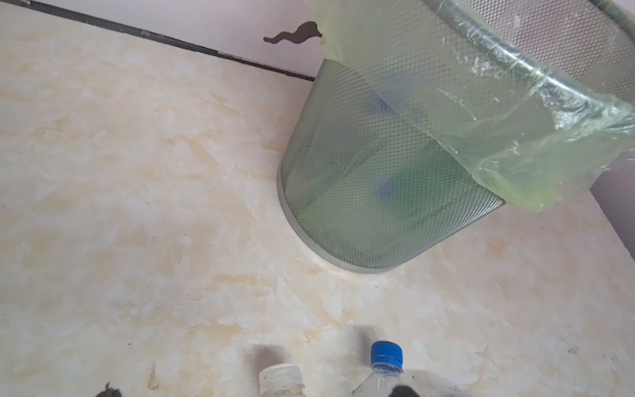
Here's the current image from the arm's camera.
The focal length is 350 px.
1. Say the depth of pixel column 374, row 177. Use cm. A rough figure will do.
34 cm
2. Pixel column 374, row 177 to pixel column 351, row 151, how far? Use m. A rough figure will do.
0.03 m
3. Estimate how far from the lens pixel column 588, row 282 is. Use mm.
651 mm
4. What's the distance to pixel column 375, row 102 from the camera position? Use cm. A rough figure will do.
30 cm
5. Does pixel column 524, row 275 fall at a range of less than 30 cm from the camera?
No
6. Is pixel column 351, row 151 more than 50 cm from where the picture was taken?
No
